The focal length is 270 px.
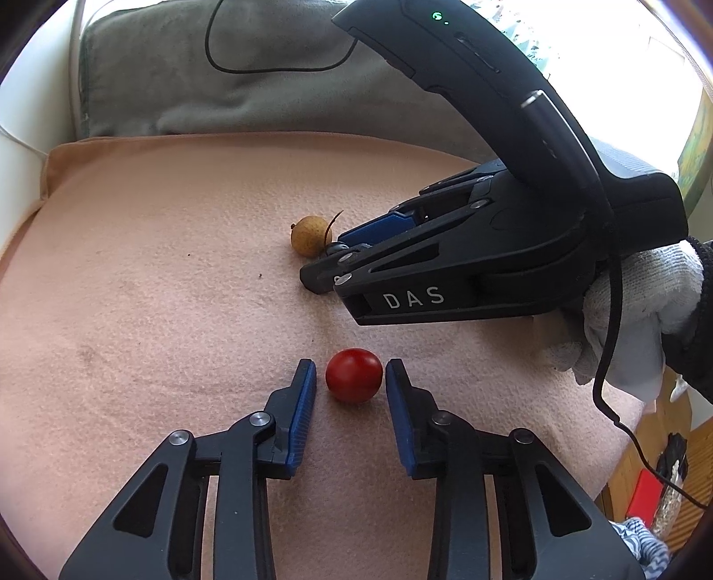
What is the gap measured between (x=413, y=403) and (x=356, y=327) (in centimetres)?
6.9

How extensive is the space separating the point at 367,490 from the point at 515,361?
127 mm

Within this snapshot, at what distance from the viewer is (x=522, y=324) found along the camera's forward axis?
0.182 m

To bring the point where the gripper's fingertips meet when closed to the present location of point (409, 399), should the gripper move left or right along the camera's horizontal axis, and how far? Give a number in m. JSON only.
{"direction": "right", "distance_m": 0.020}

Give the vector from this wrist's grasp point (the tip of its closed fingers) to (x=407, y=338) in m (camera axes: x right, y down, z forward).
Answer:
(0.032, -0.010, 0.021)

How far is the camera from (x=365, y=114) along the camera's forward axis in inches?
10.42

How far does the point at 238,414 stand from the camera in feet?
0.342

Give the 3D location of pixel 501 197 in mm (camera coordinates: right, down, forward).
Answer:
(45, -29, 70)

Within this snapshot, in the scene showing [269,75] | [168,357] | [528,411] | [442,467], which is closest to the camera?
[442,467]

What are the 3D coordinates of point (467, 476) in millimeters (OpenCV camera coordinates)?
(28, 44, 52)

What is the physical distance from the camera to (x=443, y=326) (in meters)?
0.164

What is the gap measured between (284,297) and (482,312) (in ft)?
0.365

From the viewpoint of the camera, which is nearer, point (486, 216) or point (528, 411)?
point (486, 216)

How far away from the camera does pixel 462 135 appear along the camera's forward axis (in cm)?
32.4

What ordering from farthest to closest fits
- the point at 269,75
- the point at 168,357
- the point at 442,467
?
1. the point at 269,75
2. the point at 168,357
3. the point at 442,467

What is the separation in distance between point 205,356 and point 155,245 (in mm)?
95

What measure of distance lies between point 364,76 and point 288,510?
0.356 metres

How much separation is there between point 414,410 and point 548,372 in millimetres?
148

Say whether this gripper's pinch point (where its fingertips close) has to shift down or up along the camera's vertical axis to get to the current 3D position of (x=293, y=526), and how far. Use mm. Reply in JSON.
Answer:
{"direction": "down", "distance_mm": 58}

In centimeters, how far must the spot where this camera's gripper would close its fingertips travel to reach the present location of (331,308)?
3.8

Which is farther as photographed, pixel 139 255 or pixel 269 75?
pixel 269 75

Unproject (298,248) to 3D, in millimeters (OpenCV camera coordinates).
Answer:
(-33, -29, 167)

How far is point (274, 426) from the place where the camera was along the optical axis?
0.245 feet

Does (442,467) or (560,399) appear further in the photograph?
(560,399)

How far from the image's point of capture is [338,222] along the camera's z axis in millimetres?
205

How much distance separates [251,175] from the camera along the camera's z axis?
8.66 inches

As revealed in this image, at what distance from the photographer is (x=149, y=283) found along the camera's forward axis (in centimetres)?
13.1
